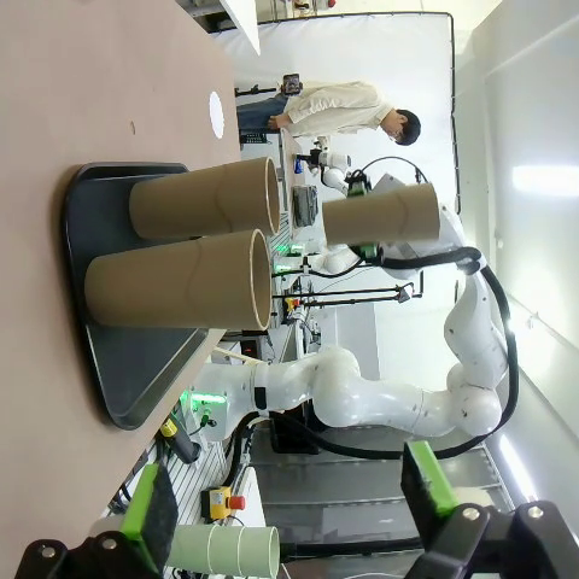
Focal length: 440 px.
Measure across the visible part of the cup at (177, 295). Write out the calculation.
Real size ≈ 7.1 cm
Opposite edges: (177, 243), (177, 327)
Size in pixels = 327 − 243 = 84 px
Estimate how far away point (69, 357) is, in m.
0.333
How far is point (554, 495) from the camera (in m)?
2.467
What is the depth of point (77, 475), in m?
0.320
